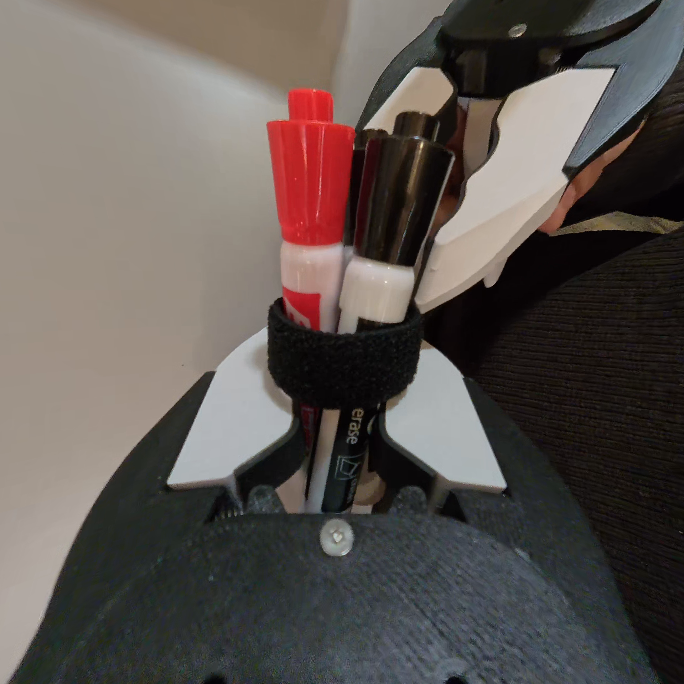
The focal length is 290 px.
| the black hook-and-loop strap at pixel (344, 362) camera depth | 2.6 in |
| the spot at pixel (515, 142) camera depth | 3.6 in |
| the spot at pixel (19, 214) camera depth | 5.6 in |
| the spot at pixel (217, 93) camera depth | 6.8 in |
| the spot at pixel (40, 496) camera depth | 5.9 in |
